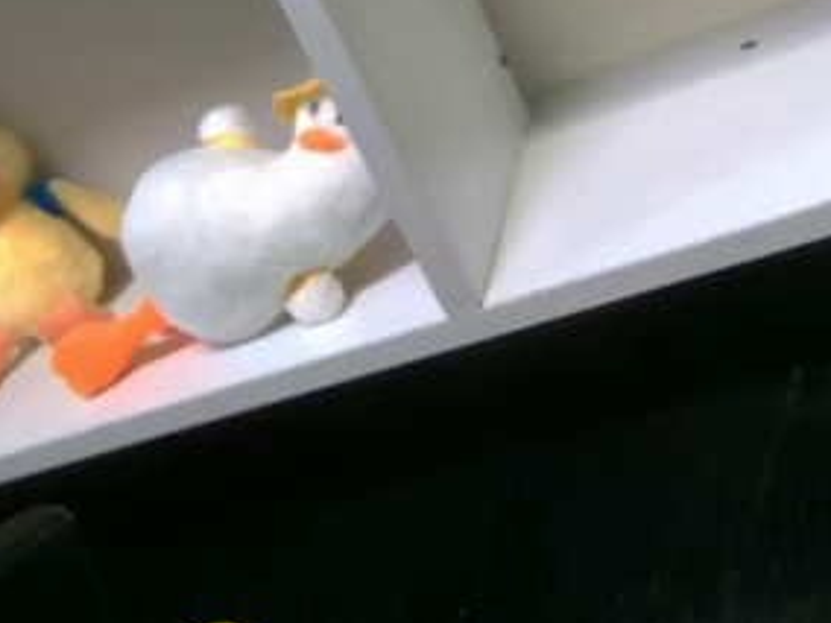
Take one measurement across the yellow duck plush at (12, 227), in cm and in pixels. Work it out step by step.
Real size ≈ 11.7 cm
Edges: (1, 379), (19, 140)
Size in pixels = sqrt((19 - 1)^2 + (379 - 140)^2) = 240 px
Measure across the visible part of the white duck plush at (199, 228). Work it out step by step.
Real size ≈ 7.5 cm
Edges: (177, 155), (234, 339)
Size in pixels = sqrt((234 - 177)^2 + (339 - 155)^2) = 193 px
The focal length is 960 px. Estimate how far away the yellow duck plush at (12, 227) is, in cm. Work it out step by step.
Depth = focal length * real size / size in pixels = 960 * 11.7 / 240 = 46.8 cm
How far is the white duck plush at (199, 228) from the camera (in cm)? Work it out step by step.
Depth = focal length * real size / size in pixels = 960 * 7.5 / 193 = 37.3 cm
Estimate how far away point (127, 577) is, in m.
0.443
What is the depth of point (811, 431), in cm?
34.9
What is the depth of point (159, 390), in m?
0.378
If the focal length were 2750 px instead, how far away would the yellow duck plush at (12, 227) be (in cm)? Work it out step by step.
Depth = focal length * real size / size in pixels = 2750 * 11.7 / 240 = 134.1 cm
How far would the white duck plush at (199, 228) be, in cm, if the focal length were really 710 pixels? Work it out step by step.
Depth = focal length * real size / size in pixels = 710 * 7.5 / 193 = 27.6 cm
